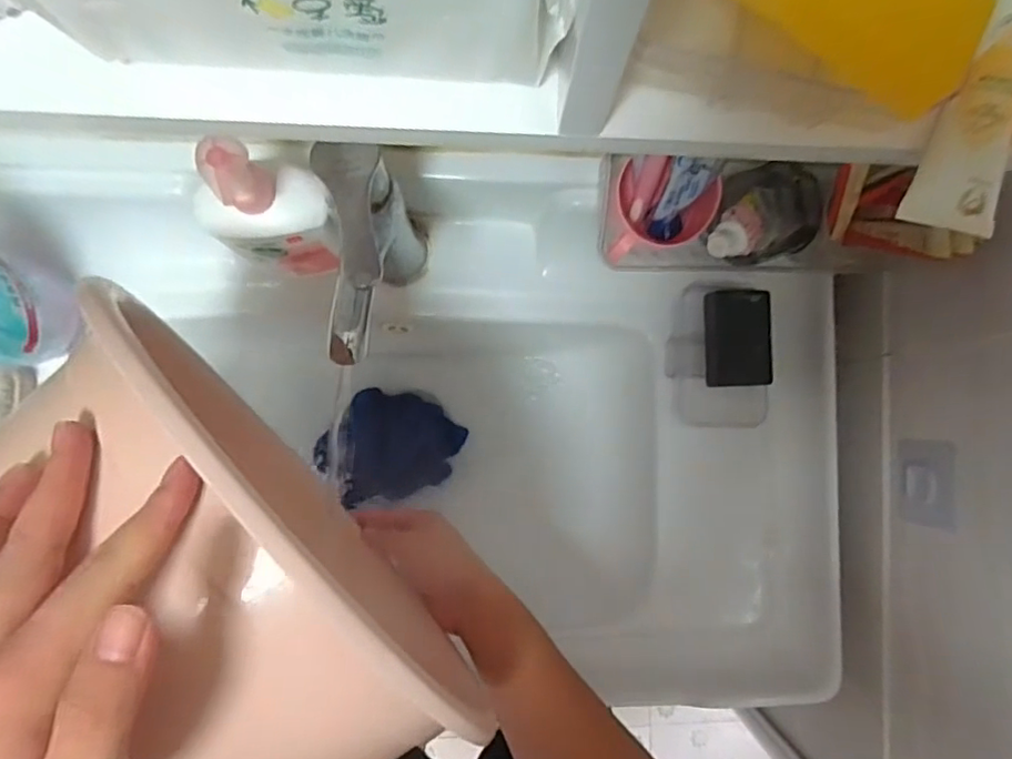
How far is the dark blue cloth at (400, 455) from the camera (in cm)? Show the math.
Opposite edges: (314, 445), (464, 445)
Actual size ≈ 15.9 cm
Size in pixels = 464 - 314 = 150 px
Focal length ≈ 640 px
Depth = focal length · actual size / size in pixels = 640 · 15.9 / 150 = 67.8 cm
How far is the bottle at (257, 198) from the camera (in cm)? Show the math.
Opposite edges: (192, 192), (339, 245)
Actual size ≈ 11.7 cm
Size in pixels = √((339 - 192)² + (245 - 192)²) = 156 px
Depth = focal length · actual size / size in pixels = 640 · 11.7 / 156 = 48.0 cm
